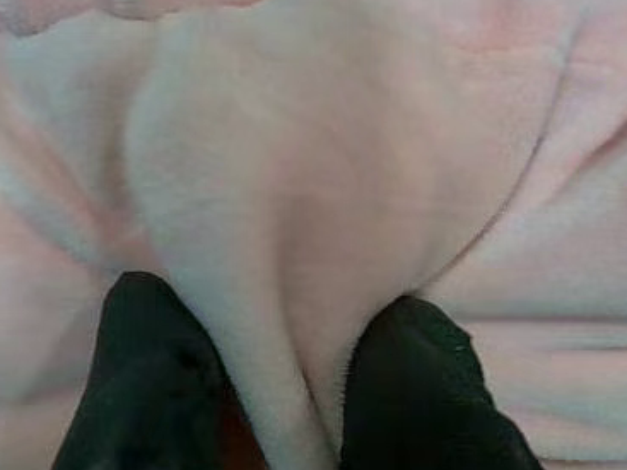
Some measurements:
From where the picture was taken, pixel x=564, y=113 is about 10.4 centimetres away.
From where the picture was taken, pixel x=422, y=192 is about 9.0 centimetres away.
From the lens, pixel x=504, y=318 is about 10.0 centimetres away.
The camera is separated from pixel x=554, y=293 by 9.9 centimetres.
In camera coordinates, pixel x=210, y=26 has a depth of 8.8 centimetres.
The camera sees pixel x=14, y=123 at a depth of 9.5 centimetres.
